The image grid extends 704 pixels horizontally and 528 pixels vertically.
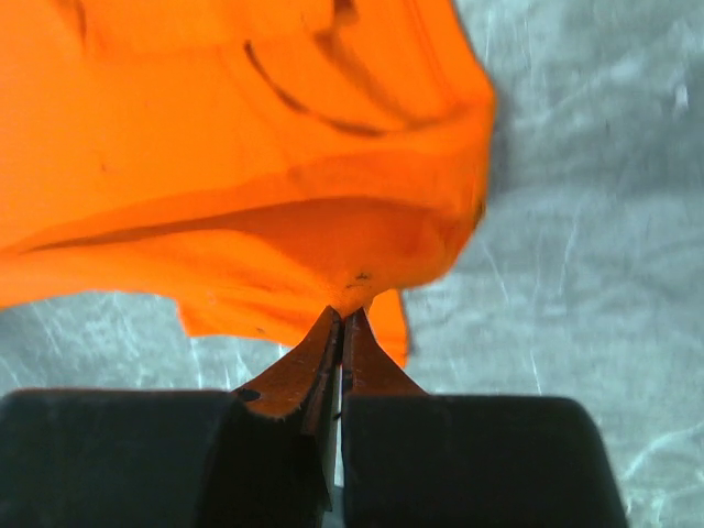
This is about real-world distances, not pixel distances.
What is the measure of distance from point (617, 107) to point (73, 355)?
517mm

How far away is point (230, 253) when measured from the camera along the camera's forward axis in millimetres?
244

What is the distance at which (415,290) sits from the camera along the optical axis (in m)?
0.22

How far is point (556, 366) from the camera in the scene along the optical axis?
213 millimetres

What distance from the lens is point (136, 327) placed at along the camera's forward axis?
0.36m

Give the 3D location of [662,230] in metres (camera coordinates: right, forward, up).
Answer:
(0.113, 0.160, 0.012)

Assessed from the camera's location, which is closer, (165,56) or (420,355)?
(165,56)

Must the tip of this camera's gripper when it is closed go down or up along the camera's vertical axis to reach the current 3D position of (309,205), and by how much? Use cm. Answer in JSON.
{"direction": "up", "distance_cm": 4.6}

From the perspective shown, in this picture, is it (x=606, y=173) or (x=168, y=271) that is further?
(x=168, y=271)

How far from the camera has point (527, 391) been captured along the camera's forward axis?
229 millimetres

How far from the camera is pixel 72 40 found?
0.21m

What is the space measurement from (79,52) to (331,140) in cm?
13.6

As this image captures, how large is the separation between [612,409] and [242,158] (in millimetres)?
222

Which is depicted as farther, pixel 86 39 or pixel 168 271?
pixel 168 271

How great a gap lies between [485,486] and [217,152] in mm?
215

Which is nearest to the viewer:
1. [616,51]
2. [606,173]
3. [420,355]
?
[616,51]

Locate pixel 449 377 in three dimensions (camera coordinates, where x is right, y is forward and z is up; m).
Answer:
(0.050, 0.246, -0.066)

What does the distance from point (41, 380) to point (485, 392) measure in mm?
552

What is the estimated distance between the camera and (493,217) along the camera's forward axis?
0.18m

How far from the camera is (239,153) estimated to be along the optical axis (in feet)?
0.69

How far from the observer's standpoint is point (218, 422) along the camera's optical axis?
0.107ft

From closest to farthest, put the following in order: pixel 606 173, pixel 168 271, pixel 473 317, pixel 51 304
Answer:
pixel 606 173
pixel 473 317
pixel 168 271
pixel 51 304

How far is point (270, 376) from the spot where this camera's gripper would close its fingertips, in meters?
0.07

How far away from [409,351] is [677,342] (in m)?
0.13

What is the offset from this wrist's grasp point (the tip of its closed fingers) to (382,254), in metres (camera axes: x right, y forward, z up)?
(0.015, 0.054, 0.022)

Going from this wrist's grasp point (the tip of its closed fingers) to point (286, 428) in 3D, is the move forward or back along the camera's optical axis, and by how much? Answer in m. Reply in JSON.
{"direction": "back", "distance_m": 0.104}

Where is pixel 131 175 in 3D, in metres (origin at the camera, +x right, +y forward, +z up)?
(-0.132, 0.248, 0.050)
